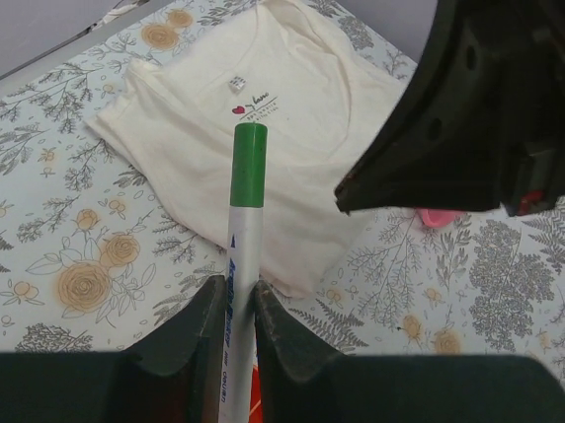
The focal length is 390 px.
After going 10cm forward, am I still short of the pink highlighter seen at [434, 219]? -> Yes
Lateral shift needed to align the end effector with the pink highlighter seen at [434, 219]? -> Roughly 19.8cm to the right for the pink highlighter seen at [434, 219].
